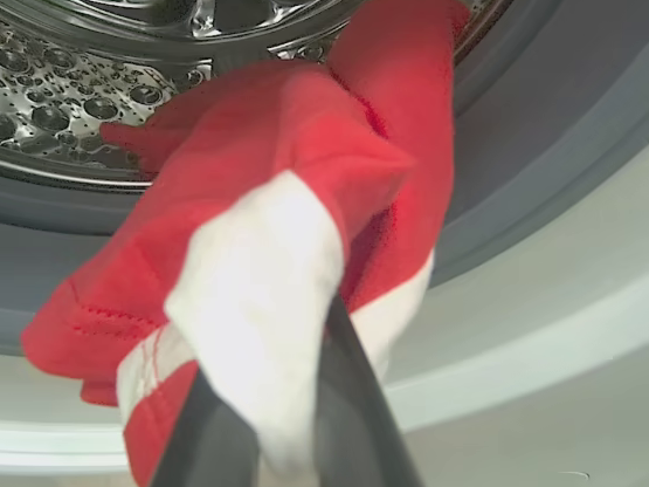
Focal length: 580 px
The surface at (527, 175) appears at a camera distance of 17 cm.
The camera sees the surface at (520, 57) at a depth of 17 cm.
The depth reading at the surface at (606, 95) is 15 cm.
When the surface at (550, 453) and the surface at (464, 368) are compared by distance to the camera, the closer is the surface at (464, 368).
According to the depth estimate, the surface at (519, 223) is 18 cm from the camera.
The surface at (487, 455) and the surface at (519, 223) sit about 19 cm from each other.
